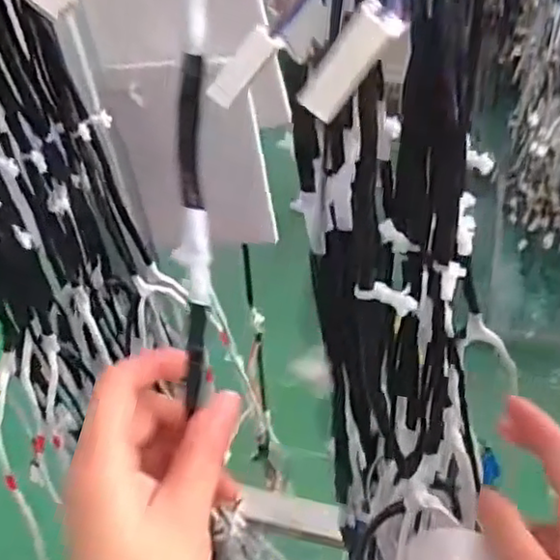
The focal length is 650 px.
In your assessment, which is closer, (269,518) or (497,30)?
(269,518)

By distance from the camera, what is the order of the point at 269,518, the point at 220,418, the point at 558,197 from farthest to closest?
the point at 558,197 → the point at 269,518 → the point at 220,418

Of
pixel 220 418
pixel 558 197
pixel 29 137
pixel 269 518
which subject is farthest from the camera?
pixel 558 197

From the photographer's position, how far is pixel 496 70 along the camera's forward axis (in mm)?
2652

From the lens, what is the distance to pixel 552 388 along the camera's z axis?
193.8 cm

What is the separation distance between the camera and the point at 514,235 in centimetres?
217.2

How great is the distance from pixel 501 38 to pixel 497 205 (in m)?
0.638

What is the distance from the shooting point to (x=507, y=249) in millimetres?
2301

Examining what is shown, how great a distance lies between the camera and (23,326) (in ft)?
1.837

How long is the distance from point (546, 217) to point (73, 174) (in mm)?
1683

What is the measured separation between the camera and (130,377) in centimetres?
29.7

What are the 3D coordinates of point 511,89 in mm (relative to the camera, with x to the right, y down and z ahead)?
(932, -767, 2668)

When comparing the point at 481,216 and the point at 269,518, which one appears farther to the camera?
the point at 481,216

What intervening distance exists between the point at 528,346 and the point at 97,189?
1.718 metres

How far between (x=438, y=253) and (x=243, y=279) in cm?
61.7

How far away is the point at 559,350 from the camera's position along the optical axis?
6.364 ft

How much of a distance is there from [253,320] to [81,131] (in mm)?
476

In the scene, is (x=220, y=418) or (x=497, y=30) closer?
(x=220, y=418)

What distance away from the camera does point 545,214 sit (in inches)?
76.33

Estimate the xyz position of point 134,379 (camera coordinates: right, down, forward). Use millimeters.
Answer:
(-66, 46, 298)

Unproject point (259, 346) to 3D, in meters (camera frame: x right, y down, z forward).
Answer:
(-0.032, 0.101, 0.992)

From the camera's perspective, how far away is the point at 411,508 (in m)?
0.371

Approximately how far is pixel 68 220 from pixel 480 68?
96.75 inches
